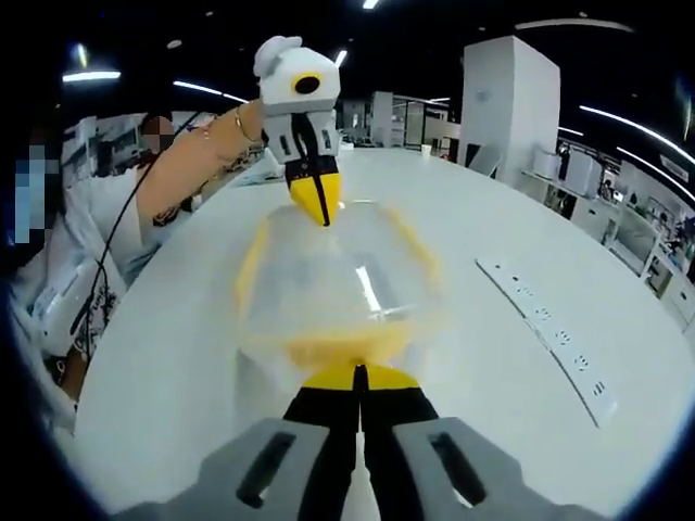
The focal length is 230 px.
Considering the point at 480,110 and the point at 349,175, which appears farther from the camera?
the point at 480,110

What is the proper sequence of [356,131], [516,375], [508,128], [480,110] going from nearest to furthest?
[516,375] < [508,128] < [480,110] < [356,131]

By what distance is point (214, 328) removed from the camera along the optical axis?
0.20m

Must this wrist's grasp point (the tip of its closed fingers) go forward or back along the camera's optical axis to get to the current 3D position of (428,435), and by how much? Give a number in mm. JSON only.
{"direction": "back", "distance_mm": 76}

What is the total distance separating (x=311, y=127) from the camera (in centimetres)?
19.9

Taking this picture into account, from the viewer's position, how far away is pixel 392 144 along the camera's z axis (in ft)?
18.68

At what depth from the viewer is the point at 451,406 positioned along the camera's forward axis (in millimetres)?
143

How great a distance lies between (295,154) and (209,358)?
21.0 cm

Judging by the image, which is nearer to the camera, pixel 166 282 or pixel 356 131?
pixel 166 282

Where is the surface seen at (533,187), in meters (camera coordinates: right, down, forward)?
(2.323, -1.033, 2.286)

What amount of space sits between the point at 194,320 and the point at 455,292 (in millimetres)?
304

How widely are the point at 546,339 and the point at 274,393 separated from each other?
280mm

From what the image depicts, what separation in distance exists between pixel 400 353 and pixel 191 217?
1.875ft

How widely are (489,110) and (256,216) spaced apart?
3138 millimetres

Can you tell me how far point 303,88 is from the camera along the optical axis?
156 mm

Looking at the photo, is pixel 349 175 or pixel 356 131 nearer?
pixel 349 175

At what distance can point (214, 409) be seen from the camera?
0.418 ft

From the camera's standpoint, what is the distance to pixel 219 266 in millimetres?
289

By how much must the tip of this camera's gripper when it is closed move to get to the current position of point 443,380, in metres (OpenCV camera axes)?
(0.058, 0.040, 0.035)

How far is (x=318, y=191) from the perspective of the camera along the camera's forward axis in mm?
198

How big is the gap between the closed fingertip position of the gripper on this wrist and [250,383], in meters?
0.11

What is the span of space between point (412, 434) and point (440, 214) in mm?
470

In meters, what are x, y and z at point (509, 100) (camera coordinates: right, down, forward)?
(1.753, -1.921, 1.717)

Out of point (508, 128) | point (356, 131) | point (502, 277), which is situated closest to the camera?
point (502, 277)

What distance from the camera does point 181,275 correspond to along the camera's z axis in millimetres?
267

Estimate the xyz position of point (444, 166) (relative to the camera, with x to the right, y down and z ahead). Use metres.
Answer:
(0.454, -0.524, 1.090)

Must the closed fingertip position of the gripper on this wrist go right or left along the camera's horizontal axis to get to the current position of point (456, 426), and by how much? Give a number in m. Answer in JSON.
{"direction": "right", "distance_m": 0.019}
